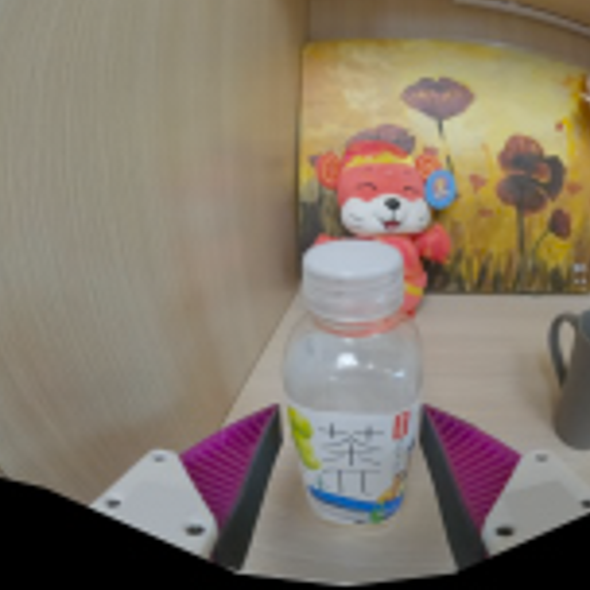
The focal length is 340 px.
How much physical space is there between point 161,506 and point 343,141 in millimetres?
485

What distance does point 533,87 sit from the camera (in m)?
0.348

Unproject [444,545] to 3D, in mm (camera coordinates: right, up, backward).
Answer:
(88, -167, -158)

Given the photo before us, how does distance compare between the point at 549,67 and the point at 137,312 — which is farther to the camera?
the point at 549,67

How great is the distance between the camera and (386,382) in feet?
0.414

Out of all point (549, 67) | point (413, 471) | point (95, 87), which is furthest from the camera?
point (549, 67)

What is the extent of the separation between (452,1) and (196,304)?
0.600m

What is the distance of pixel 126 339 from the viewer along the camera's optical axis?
0.589 ft

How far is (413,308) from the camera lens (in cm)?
42.0

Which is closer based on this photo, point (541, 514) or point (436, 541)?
point (541, 514)

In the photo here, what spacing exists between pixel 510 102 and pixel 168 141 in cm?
47.2

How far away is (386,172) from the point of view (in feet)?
1.202

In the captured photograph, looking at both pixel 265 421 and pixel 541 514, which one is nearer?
pixel 541 514

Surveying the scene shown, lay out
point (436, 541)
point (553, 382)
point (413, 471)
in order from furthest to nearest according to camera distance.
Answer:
point (553, 382) → point (413, 471) → point (436, 541)

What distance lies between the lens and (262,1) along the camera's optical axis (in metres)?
0.273

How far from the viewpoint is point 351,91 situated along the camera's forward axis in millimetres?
435

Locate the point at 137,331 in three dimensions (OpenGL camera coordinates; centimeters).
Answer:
(-9.7, -2.3, -19.0)

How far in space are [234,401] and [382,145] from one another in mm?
339

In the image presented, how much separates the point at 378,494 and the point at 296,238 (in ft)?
1.360

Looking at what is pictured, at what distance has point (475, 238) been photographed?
1.423ft

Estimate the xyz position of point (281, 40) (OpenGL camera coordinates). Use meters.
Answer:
(-0.032, 0.327, -0.350)

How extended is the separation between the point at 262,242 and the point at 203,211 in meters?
0.132

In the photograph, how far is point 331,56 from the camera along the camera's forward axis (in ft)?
1.404
